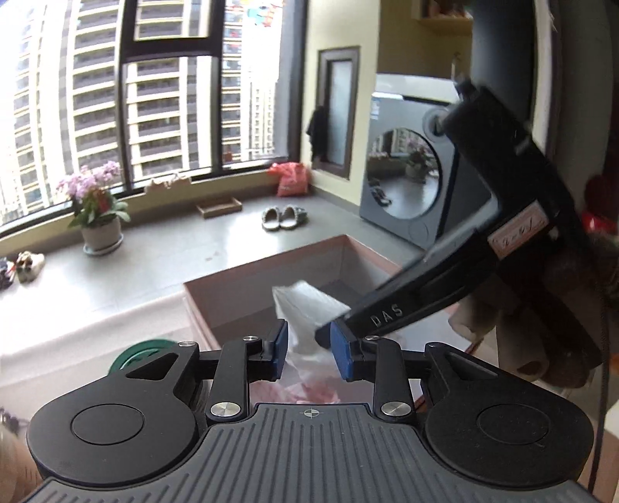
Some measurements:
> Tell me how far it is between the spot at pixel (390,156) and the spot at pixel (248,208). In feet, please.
Looks like 3.4 ft.
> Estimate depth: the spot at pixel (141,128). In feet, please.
The depth is 5.2 ft.
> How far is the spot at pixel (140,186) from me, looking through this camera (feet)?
Close to 5.6 ft.
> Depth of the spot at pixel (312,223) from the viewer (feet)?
Approximately 6.0 ft.
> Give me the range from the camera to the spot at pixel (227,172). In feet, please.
Close to 6.8 ft.
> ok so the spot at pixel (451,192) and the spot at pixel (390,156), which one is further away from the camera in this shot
Looks like the spot at pixel (390,156).
